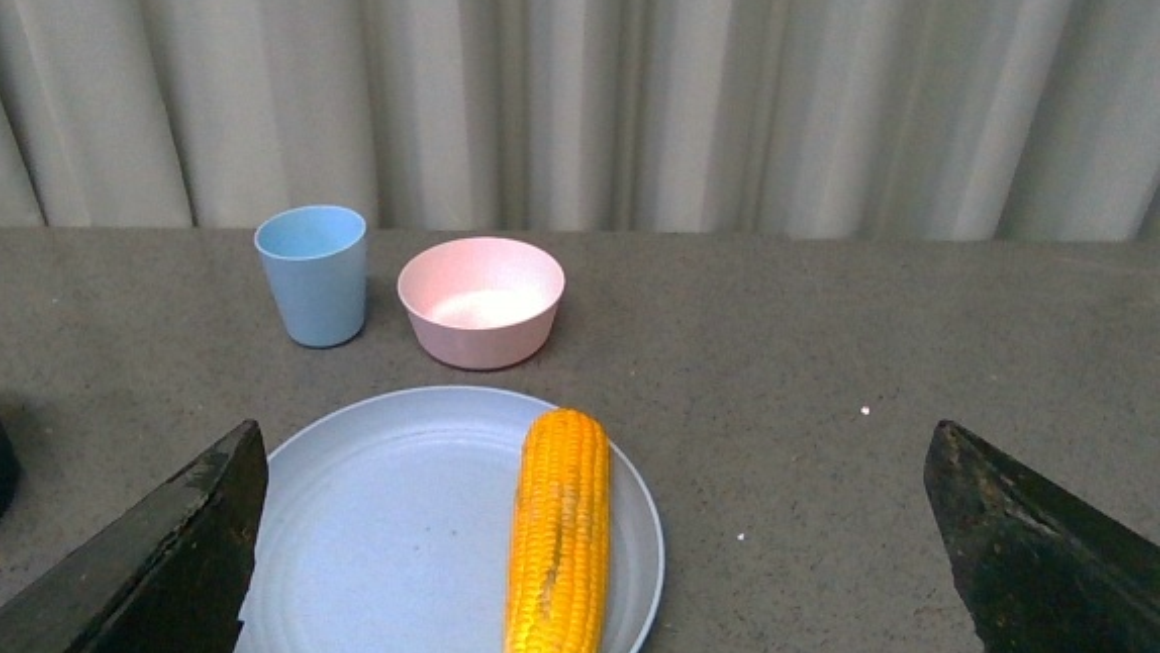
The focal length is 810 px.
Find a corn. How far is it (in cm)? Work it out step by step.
Position in the image: (556, 599)
Edges: (509, 559), (608, 567)
Apparent span = √((608 − 509)² + (567 − 559)²) = 99 px
Real span ≈ 4.6 cm
Distance from the camera = focal length × real span / apparent span = 810 × 4.6 / 99 = 37.6 cm
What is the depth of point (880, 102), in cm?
67.6
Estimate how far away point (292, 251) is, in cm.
59.9
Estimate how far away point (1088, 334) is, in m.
0.600
